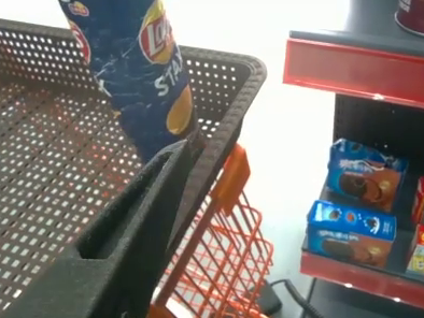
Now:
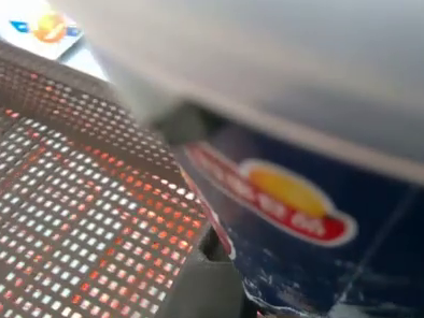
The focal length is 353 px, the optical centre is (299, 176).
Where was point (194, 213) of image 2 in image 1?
hidden
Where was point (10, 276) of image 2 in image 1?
out of view
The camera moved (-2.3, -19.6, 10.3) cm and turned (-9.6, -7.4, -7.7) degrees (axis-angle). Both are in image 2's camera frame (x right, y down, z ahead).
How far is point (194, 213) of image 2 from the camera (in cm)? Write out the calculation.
Same point in image 1: hidden, so can't triangulate
Estimated depth ≈ 32.1 cm
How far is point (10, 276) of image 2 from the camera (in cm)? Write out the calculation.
Same point in image 1: out of view, so can't triangulate
Estimated depth ≈ 29.8 cm
